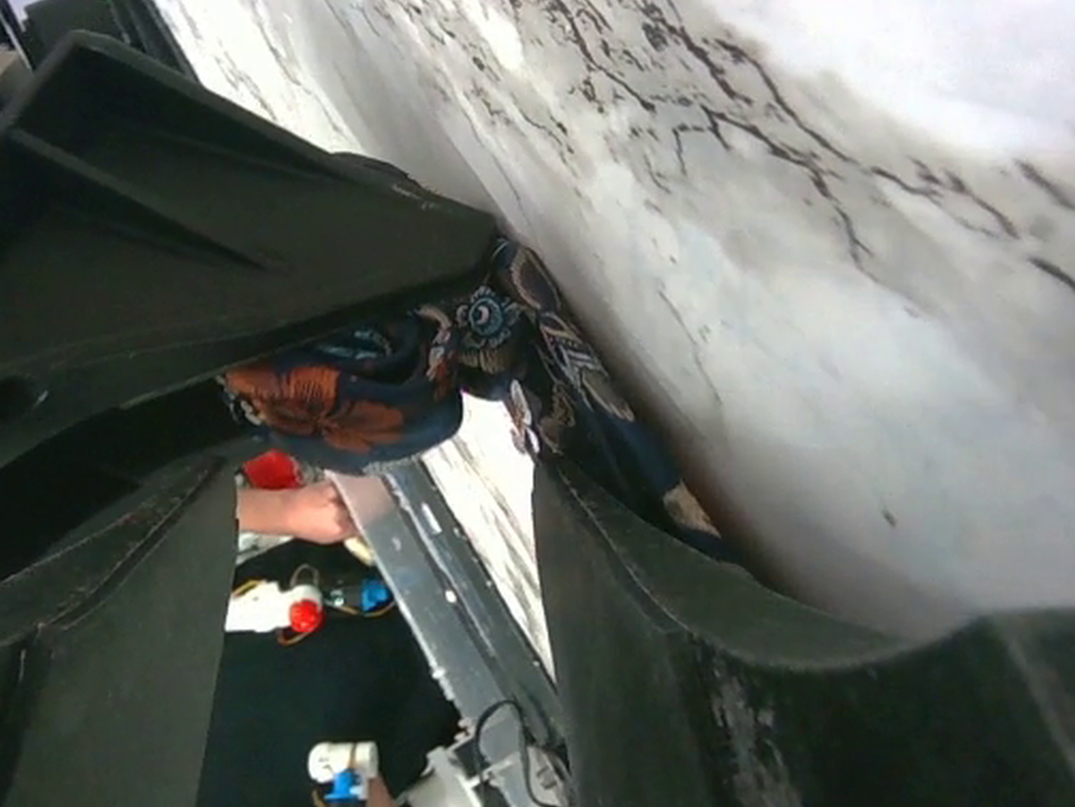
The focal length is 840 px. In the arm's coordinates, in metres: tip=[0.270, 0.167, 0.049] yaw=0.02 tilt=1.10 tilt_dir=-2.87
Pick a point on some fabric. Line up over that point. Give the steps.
Fabric: at (361, 400)
Going straight down, the gripper lands at: (534, 396)
Error right in the image ≈ -0.010 m
Error up in the image ≈ 0.012 m
Image right, in the arm's axes = (cos(yaw), sin(yaw)) = (cos(0.02), sin(0.02)) = (1.000, 0.020)
Image up, in the arm's axes = (-sin(yaw), cos(yaw)) = (-0.020, 1.000)
Move = error right × image right + error up × image up = -0.010 × (1.000, 0.020) + 0.012 × (-0.020, 1.000) = (-0.010, 0.012) m
Target = tip + move = (0.270, 0.167) + (-0.010, 0.012) = (0.260, 0.179) m
Distance to move = √((-0.010)² + 0.012²) = 0.016 m
Lined up to begin with (within 0.02 m)? 0.016 < 0.02, so yes
